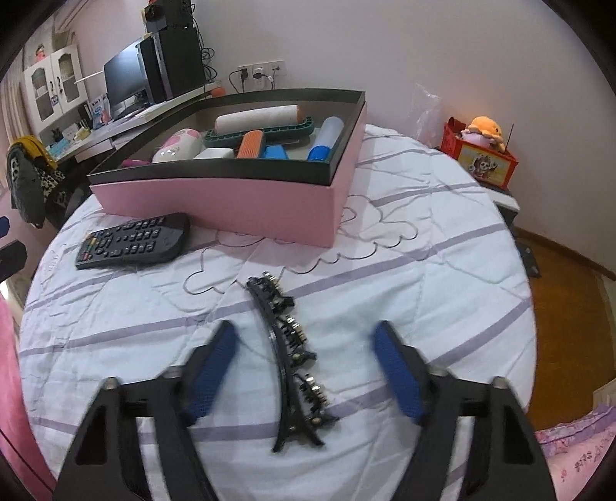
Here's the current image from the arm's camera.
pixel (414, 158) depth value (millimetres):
221
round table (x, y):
(443, 247)
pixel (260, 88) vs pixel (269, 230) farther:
pixel (260, 88)
